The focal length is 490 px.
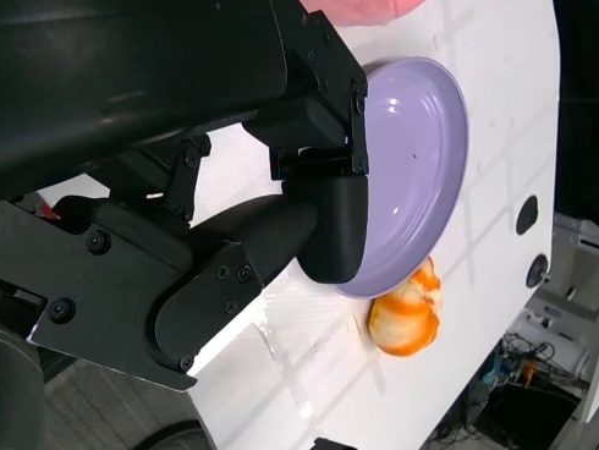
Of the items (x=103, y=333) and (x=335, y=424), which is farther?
(x=335, y=424)

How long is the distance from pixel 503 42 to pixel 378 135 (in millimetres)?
199

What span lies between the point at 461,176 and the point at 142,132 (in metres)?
0.427

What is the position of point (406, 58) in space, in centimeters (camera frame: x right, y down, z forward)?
(7.9, -12.3, 35.8)

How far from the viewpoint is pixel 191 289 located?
0.096 metres

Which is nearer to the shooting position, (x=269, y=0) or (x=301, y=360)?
(x=269, y=0)

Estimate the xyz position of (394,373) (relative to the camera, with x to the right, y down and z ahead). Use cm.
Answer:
(10.8, 17.0, 55.3)

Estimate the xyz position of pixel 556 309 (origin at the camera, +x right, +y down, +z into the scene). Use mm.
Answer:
(735, 243, 1383)

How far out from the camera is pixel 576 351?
8.223 ft

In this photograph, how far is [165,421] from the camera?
1317 mm

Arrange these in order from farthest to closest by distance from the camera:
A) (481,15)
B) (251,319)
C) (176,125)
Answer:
(481,15)
(251,319)
(176,125)

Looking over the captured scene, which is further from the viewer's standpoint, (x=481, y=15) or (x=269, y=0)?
(x=481, y=15)

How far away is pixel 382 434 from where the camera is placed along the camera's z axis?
23.01 inches

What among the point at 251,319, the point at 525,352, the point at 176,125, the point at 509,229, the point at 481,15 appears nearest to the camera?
the point at 176,125

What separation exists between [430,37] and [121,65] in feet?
1.261

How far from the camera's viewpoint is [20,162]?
59 millimetres

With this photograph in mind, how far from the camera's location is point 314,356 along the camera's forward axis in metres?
0.434

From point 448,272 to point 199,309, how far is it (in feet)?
1.641

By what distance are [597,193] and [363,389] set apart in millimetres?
703

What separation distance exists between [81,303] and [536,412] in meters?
2.971

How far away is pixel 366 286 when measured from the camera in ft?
1.402

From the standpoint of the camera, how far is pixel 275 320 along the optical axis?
0.382 metres

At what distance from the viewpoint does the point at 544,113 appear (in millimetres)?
598
